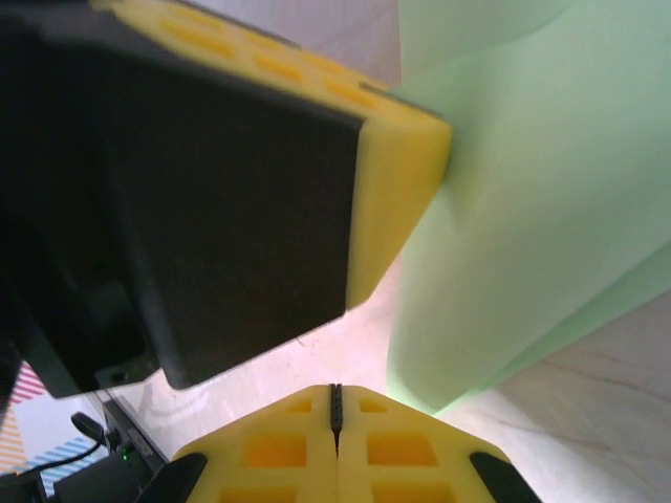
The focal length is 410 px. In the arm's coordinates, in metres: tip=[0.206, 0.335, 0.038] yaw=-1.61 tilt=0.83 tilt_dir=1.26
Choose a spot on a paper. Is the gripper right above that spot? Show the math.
Paper: pixel (524, 210)
Going straight down, the gripper lands at: (410, 364)
Gap right in the picture ≈ 0.025 m
Gap up in the picture ≈ 0.044 m
Picture right, in the arm's axes = (cos(yaw), sin(yaw)) = (cos(-1.61), sin(-1.61)) = (-0.039, -0.999)
Picture up, in the arm's axes = (-sin(yaw), cos(yaw)) = (0.999, -0.039)
Move = gap right × picture right + gap up × picture up = 0.025 × (-0.039, -0.999) + 0.044 × (0.999, -0.039) = (0.043, -0.027) m
Goal = tip + move = (0.206, 0.335) + (0.043, -0.027) = (0.249, 0.308) m
Length of the move = √(0.043² + (-0.027)²) = 0.051 m
Lined up (within 0.02 m)? 0.051 ≥ 0.02, so no
